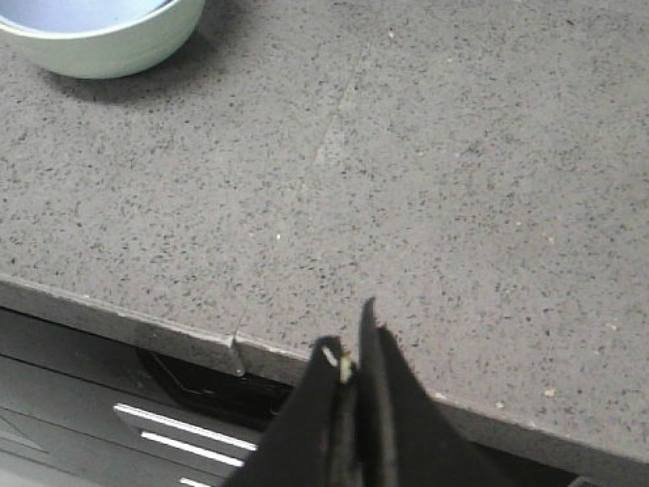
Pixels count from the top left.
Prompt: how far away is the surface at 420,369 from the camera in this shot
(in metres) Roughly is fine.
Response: 0.28 metres.

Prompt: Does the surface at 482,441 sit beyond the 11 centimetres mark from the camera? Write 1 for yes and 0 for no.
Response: 1

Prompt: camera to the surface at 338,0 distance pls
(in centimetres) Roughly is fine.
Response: 43 centimetres.

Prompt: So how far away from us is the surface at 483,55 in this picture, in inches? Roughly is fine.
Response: 15 inches.

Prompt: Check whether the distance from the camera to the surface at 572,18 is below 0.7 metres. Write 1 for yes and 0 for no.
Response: 1

